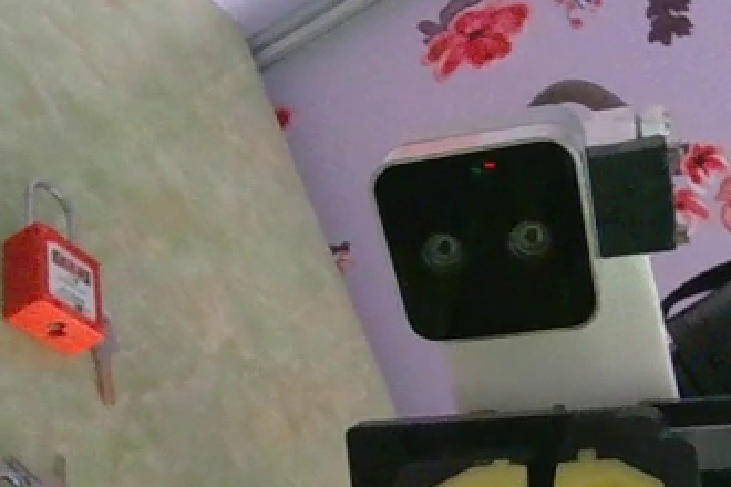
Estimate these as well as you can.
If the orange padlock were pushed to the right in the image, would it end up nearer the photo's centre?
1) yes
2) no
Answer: 1)
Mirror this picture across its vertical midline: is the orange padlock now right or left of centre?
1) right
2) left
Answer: 1)
